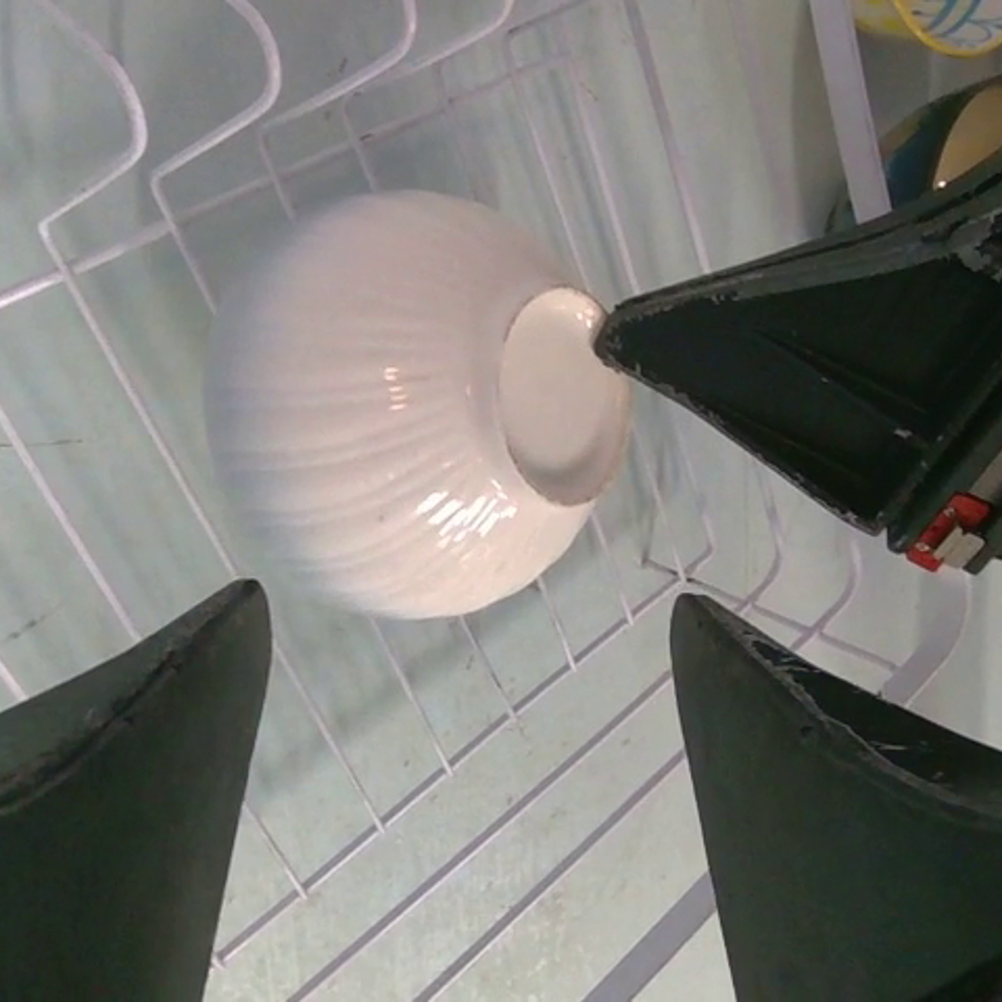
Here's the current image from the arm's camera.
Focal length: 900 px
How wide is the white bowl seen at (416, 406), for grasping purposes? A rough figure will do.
9 centimetres

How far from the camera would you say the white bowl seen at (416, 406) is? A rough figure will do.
19 centimetres

